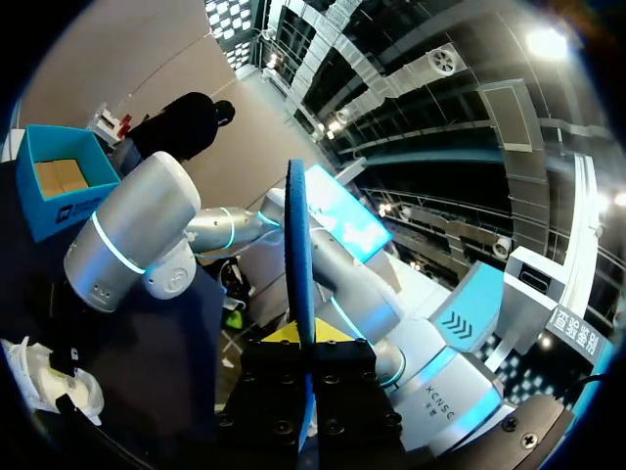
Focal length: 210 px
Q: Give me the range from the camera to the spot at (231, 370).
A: 1.47 metres
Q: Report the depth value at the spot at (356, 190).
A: 7.37 metres
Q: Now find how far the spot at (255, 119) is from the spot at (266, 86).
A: 5.60 metres
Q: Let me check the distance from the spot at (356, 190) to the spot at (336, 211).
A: 5.94 metres
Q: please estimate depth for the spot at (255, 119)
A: 2.07 metres
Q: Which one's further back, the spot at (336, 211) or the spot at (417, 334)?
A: the spot at (336, 211)
